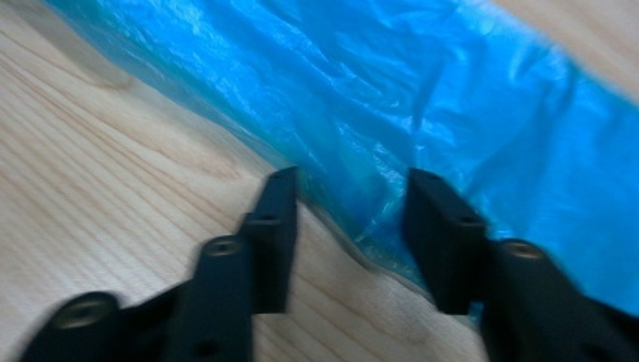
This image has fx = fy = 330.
<question>Quick one: depth of the blue bin liner at (422, 113), in centimeters?</question>
<answer>~10.9 cm</answer>
<question>I'd like the distance from the camera to the spot at (247, 222). Use centimeters.</question>
<answer>~7.1 cm</answer>
<question>Which of these two is further from the camera: the spot at (493, 95), the spot at (165, 275)?</question>
<answer>The spot at (493, 95)</answer>
